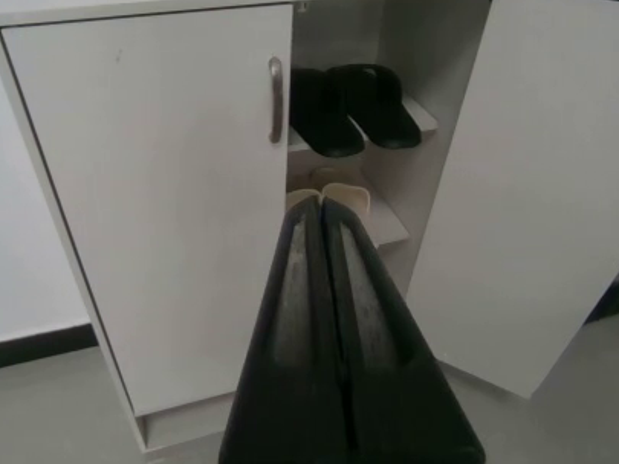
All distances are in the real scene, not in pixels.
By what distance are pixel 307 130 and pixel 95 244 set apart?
0.27 metres

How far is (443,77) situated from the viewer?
606mm

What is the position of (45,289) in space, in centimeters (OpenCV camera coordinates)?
(-44.5, 9.6, 81.7)

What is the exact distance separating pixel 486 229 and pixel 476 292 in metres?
0.11

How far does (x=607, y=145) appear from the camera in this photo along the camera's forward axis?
0.52 metres

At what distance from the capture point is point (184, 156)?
0.46 metres

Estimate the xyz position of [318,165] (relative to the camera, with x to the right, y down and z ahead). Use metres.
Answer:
(0.013, -0.112, 0.848)

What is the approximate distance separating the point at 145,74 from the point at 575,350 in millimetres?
1001

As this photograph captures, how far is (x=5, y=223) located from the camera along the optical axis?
0.71 metres

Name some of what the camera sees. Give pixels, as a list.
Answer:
- beige slippers (340, 199)

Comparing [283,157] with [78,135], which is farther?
[283,157]

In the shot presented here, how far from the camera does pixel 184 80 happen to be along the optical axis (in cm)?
41.1

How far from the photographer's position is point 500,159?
22.81 inches

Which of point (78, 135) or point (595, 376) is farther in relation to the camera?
point (595, 376)

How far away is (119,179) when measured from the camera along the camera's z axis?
446 mm

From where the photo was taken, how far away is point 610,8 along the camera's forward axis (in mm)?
456

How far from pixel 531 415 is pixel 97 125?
2.916ft

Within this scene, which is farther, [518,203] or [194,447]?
[194,447]
